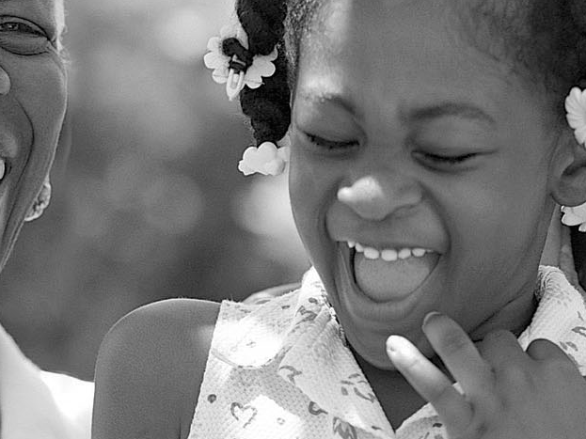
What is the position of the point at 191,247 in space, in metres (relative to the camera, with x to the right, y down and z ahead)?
(-0.49, 0.14, 7.83)

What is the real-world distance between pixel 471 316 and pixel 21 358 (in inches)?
55.0

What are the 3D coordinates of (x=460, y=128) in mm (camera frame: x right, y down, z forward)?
(225, -123, 2164)

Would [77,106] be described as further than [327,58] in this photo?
Yes

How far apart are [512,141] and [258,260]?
5608mm

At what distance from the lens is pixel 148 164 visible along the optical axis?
7750mm

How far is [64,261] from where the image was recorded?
757 centimetres

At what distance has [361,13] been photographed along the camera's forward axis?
2223 millimetres

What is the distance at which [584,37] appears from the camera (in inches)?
88.8

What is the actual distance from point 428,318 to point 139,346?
0.49 meters

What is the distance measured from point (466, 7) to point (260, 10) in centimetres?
37

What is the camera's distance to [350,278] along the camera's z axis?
227cm

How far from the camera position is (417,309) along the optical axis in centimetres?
225

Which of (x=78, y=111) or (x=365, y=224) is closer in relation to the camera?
(x=365, y=224)

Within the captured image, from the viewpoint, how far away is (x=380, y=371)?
7.93 feet

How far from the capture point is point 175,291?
25.8ft

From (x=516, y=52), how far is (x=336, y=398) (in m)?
0.56

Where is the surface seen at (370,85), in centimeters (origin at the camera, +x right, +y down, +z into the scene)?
(10, -18, 218)

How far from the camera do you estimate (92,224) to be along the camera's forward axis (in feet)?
25.1

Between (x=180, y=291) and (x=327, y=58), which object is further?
(x=180, y=291)

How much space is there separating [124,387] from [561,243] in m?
1.15
